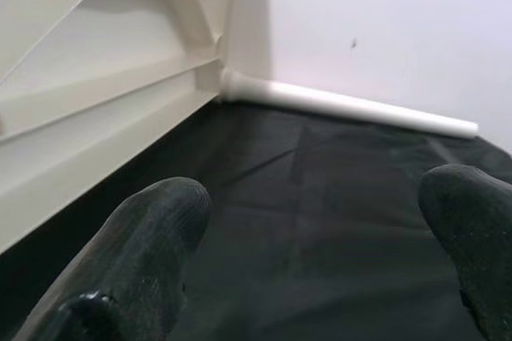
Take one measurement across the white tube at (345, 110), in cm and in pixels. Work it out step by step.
Physical span: about 35.4 cm
Opposite edges: (221, 83), (468, 137)
Span in pixels = sqrt((468 - 221)^2 + (137 - 83)^2) = 253 px
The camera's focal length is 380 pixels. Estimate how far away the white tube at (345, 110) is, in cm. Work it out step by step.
Depth = focal length * physical span / span in pixels = 380 * 35.4 / 253 = 53.2 cm
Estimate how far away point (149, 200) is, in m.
0.08
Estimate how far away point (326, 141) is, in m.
0.42
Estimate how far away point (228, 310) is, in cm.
16.5
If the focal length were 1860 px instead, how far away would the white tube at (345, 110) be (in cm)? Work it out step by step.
Depth = focal length * physical span / span in pixels = 1860 * 35.4 / 253 = 260.3 cm
